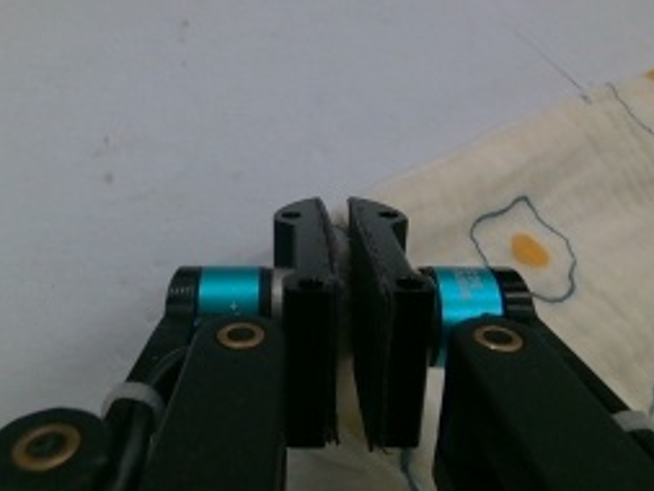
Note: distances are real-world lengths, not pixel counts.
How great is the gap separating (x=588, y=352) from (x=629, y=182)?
0.07m

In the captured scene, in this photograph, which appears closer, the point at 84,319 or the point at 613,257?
the point at 84,319

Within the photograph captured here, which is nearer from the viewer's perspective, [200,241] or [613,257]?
[200,241]

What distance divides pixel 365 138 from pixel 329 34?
45 mm

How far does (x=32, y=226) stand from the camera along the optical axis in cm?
13.0

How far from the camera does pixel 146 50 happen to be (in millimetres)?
165

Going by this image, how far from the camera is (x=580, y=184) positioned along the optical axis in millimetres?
173

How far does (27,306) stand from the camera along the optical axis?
12.0 cm

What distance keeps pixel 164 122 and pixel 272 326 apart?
10.0 cm

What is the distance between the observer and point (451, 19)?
201mm

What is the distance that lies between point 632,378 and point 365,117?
96 millimetres

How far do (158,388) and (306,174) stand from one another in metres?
0.09

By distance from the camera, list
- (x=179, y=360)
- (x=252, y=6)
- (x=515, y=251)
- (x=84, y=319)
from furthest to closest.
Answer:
(x=252, y=6) → (x=515, y=251) → (x=84, y=319) → (x=179, y=360)

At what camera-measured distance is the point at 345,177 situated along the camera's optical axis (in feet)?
0.51

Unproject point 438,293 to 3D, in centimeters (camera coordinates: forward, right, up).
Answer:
(8.4, 1.6, -0.7)

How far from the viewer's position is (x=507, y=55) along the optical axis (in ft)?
0.65

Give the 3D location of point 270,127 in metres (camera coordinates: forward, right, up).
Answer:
(0.160, -0.017, 0.034)

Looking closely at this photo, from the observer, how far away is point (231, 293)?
3.31 inches

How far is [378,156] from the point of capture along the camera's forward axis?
0.16 m

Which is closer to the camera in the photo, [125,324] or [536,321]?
[536,321]

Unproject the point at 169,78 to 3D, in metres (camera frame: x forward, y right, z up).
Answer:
(0.161, -0.047, 0.050)

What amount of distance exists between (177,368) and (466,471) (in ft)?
0.13

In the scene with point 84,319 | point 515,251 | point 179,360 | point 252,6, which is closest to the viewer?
point 179,360
